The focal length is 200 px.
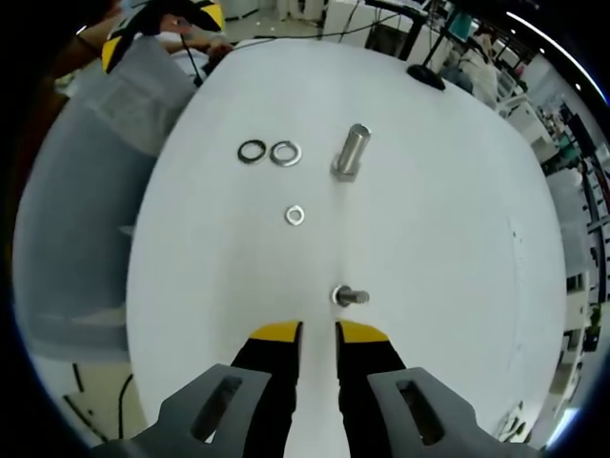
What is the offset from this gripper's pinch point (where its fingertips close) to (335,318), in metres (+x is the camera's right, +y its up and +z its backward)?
(0.018, -0.016, -0.046)

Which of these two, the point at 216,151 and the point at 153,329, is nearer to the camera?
the point at 153,329

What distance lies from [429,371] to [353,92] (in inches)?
15.99

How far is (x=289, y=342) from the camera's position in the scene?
0.08 m

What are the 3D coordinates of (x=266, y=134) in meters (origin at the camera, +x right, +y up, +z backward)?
(-0.056, 0.120, -0.221)

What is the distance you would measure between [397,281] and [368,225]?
65 mm

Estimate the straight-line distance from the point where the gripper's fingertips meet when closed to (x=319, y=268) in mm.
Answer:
65

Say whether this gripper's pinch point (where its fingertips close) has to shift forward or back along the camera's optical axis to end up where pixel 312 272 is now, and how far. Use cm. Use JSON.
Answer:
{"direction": "forward", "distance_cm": 5.6}

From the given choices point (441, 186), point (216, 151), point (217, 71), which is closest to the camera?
point (216, 151)

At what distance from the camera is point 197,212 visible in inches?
7.32

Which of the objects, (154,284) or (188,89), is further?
(188,89)

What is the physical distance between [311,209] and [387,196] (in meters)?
0.09

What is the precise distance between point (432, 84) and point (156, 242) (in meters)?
0.60

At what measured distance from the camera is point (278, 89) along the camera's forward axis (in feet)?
0.82

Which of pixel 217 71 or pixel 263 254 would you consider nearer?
pixel 263 254

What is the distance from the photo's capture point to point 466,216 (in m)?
0.22

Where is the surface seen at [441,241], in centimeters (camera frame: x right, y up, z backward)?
(15.4, -1.1, -20.5)

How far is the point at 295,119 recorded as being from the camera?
9.15 inches

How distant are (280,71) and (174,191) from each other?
0.27 meters

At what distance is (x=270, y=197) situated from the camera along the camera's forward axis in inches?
7.79

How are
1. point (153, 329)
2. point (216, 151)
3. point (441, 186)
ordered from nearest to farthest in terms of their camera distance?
point (153, 329) → point (216, 151) → point (441, 186)

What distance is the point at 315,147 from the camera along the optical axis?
221mm

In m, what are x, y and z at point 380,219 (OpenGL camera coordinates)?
(0.072, 0.014, -0.203)

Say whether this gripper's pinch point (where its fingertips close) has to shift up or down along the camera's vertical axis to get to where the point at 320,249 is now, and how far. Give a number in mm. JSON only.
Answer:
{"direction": "up", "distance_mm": 46}

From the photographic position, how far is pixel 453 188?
0.23 m

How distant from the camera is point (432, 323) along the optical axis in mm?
177

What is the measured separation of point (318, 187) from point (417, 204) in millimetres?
120
